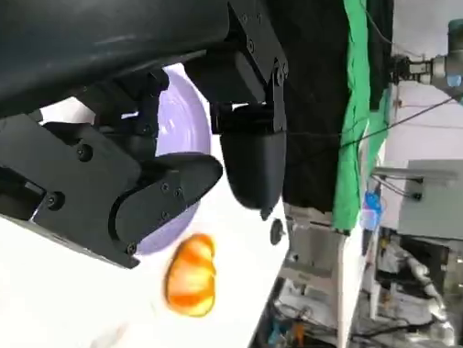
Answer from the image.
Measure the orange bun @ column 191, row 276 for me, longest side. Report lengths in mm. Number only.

95

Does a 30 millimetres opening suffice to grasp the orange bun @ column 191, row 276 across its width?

no

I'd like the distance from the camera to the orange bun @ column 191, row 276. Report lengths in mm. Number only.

425

